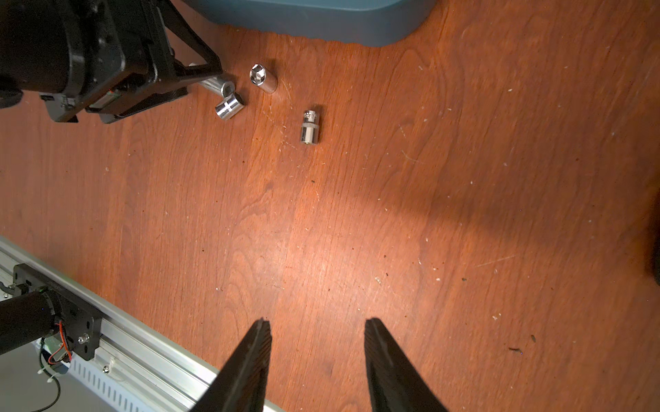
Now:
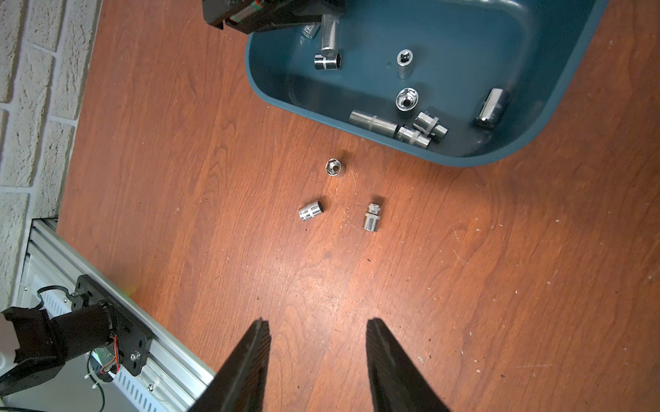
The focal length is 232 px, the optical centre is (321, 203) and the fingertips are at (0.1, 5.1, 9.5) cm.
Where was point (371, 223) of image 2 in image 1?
[309, 134]
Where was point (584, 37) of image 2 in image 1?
out of view
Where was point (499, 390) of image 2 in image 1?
[461, 295]
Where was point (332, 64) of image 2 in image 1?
out of view
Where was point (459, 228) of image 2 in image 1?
[405, 123]
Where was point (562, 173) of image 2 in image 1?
[512, 32]
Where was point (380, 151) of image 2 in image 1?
[312, 51]
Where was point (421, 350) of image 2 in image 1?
[377, 269]
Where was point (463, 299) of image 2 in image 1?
[416, 203]
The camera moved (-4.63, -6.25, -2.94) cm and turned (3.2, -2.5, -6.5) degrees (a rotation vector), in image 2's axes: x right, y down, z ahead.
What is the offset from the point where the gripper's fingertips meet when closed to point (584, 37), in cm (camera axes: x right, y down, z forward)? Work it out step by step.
Same point in image 1: out of view, so can't triangulate
Estimated depth ≈ 13.1 cm
Right of the camera ≈ 14.9 cm
Down from the camera ≈ -8.8 cm
Offset = (right, down, depth) - fingertips = (14.9, -8.8, 13.1) - (0.1, 5.1, 9.5) = (14.8, -13.9, 3.6) cm
Between the fingers? no
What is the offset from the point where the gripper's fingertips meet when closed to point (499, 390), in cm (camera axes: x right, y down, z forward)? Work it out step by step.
Same point in image 1: (461, 295)
Lens distortion: small, but non-square pixels can throw off triangulation
Estimated depth ≈ 20.0 cm
Right of the camera ≈ 15.5 cm
Down from the camera ≈ 15.1 cm
Offset = (right, down, depth) - fingertips = (15.5, 15.1, 20.0) - (0.1, 5.1, 9.5) = (15.4, 10.0, 10.5) cm
Between the fingers? no
